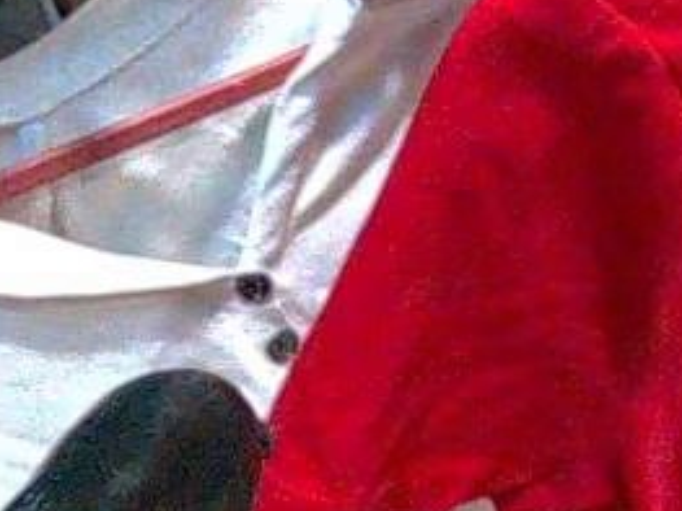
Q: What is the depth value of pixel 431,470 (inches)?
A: roughly 10.9in
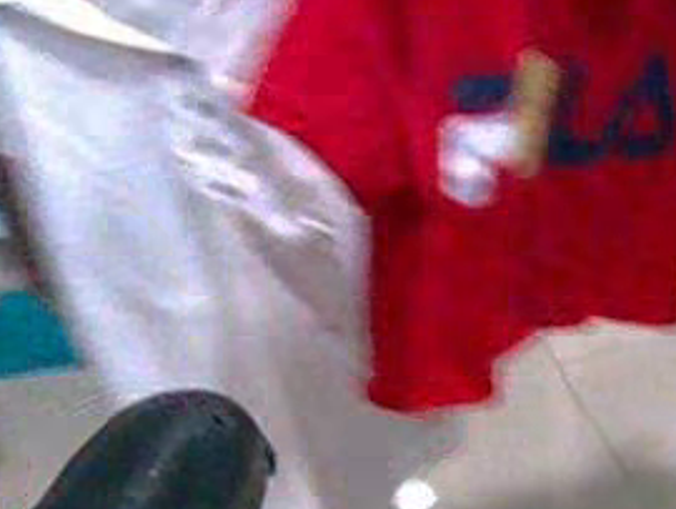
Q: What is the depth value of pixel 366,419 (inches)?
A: roughly 30.2in
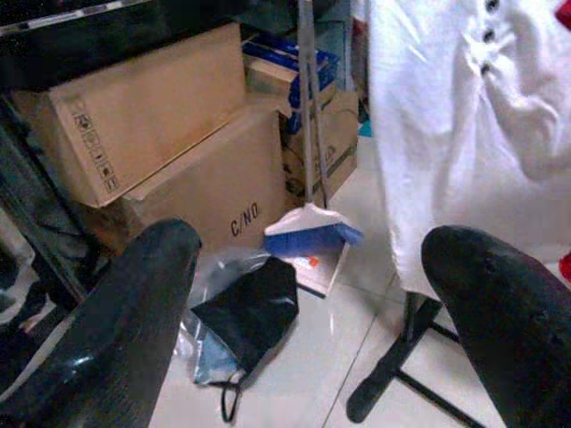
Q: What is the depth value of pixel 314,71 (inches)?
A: roughly 32.8in
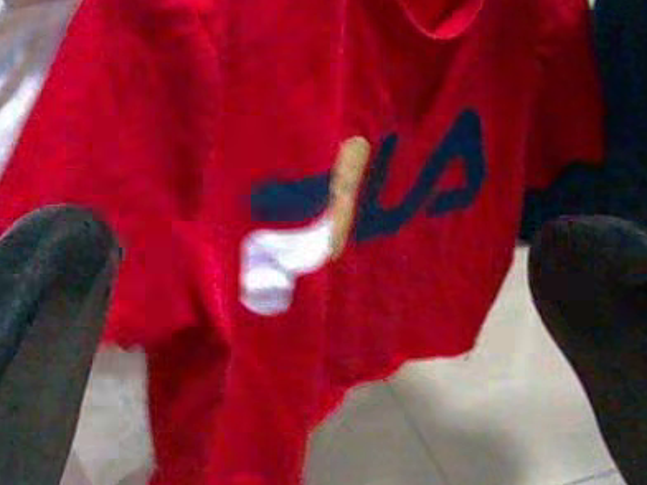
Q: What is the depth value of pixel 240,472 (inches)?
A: roughly 16.5in
